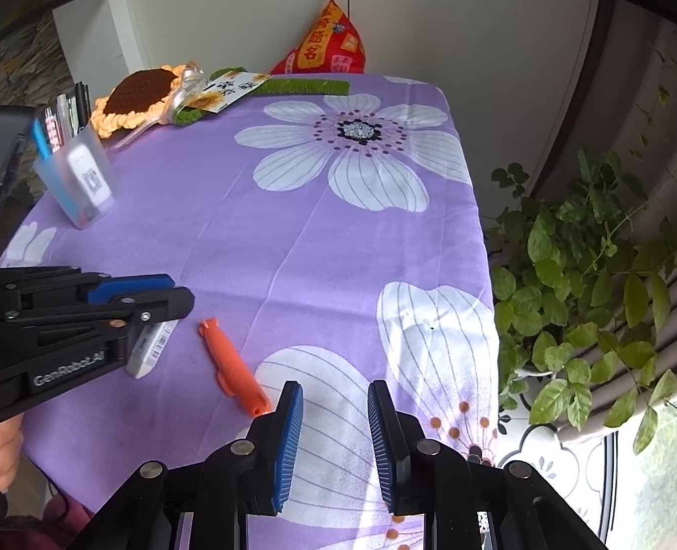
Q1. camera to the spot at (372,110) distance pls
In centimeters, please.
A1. I'd say 33.1 cm.

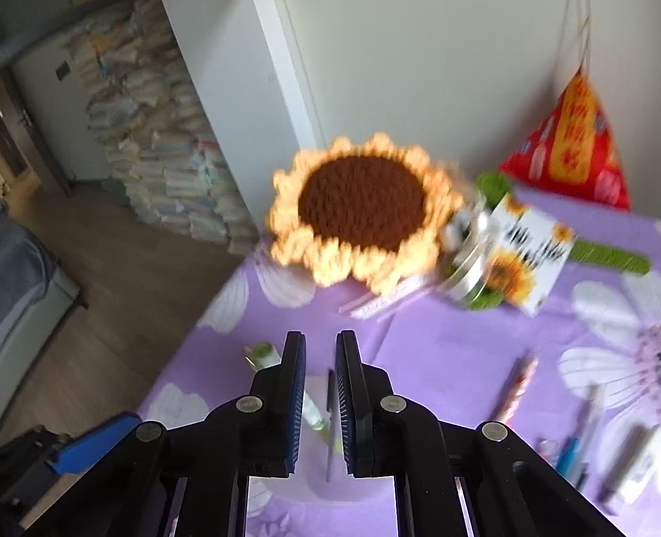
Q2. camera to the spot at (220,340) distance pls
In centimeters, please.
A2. I'd say 31.0 cm.

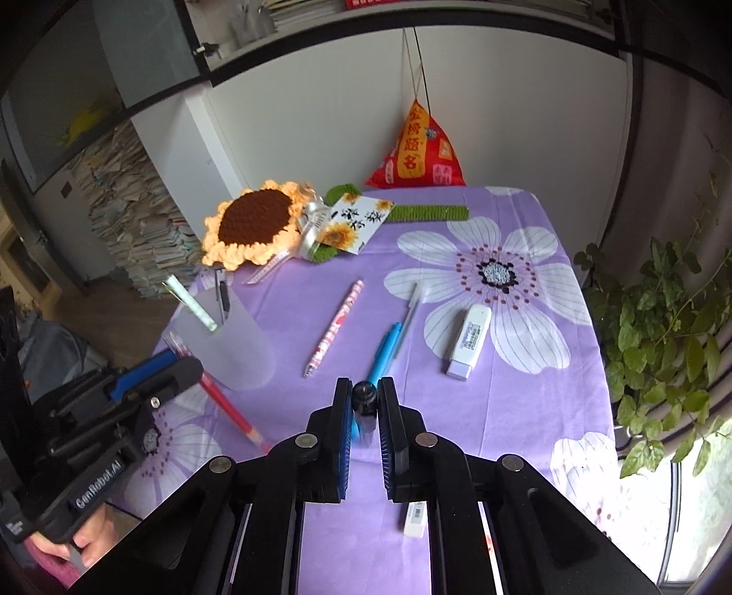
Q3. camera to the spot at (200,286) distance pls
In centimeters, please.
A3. I'd say 42.1 cm.

